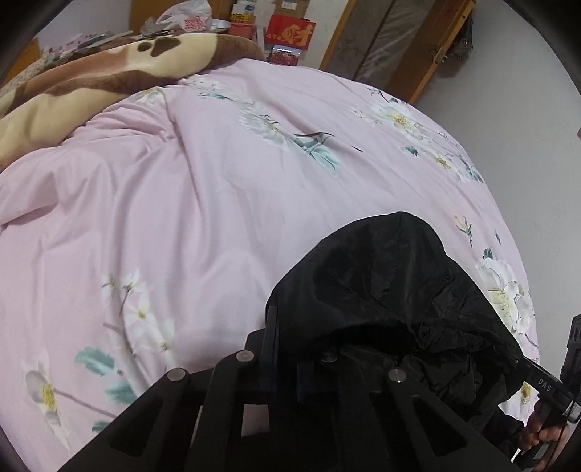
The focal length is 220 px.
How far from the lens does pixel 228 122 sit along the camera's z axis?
0.849 ft

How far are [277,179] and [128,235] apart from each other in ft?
0.567

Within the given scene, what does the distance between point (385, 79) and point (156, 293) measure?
2901 millimetres

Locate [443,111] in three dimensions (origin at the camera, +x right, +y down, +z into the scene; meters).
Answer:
(1.318, -1.219, 1.274)

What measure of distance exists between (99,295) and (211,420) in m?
0.186

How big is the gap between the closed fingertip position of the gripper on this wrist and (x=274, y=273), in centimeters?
8.3

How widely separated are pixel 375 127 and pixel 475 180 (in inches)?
13.63

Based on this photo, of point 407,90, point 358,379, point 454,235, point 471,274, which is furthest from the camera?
point 407,90

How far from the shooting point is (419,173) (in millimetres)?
388

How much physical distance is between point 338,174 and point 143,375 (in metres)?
0.331

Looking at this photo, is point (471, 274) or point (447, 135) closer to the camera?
point (471, 274)

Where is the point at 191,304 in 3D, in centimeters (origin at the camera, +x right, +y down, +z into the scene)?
(-8.4, 4.3, 17.8)

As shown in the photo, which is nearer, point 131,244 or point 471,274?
point 131,244

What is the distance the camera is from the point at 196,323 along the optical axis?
0.566 ft

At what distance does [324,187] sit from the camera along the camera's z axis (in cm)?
27.0

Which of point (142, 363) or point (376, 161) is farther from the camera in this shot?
point (376, 161)

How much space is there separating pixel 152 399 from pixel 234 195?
209 mm

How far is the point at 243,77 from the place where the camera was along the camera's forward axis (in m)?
0.415

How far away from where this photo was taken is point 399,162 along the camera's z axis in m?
0.382

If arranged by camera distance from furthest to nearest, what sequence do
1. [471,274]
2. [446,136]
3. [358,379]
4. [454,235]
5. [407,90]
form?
[407,90], [446,136], [454,235], [471,274], [358,379]

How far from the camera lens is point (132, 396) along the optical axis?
0.403 ft

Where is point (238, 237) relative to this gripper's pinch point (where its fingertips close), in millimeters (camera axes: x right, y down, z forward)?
(-49, -52, 87)

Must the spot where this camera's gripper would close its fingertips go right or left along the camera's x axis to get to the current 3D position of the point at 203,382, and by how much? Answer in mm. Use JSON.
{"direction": "left", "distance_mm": 31}

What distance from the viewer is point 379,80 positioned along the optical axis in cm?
184.2

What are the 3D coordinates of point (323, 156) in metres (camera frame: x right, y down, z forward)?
(0.053, -0.149, 0.317)

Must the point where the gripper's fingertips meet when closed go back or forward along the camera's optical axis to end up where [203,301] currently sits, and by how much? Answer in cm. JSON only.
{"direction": "forward", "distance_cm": 5.2}

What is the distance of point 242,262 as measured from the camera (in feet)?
0.687
